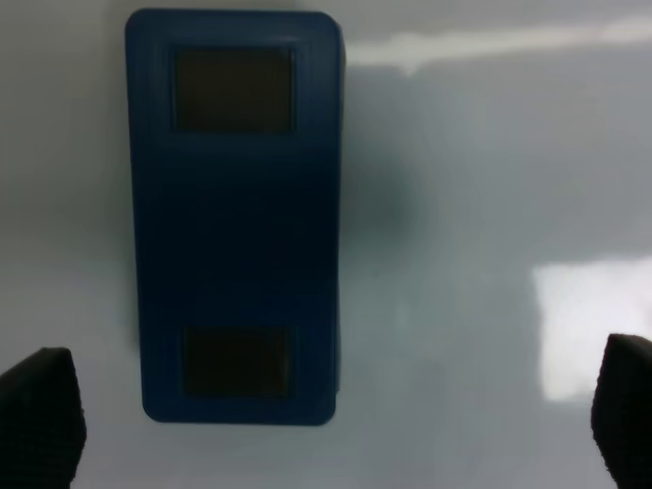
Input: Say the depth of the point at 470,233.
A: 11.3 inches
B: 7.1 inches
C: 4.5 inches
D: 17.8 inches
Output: B
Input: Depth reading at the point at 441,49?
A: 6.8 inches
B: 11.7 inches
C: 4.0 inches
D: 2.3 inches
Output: A
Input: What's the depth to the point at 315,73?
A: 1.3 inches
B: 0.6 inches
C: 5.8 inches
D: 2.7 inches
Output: C
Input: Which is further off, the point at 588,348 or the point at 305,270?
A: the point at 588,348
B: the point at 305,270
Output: A
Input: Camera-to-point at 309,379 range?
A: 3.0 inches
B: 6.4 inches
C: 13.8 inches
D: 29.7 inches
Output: B
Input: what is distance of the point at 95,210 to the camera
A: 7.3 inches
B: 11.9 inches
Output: A
